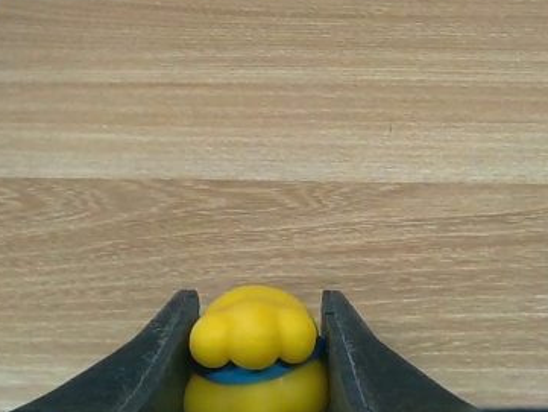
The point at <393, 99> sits 7.7 inches from the camera.
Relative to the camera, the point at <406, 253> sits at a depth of 6.7 inches.
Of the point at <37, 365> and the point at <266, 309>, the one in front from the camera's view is the point at <266, 309>.
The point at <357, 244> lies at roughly 6.8 inches from the camera.
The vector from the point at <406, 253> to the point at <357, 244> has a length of 0.6 inches.
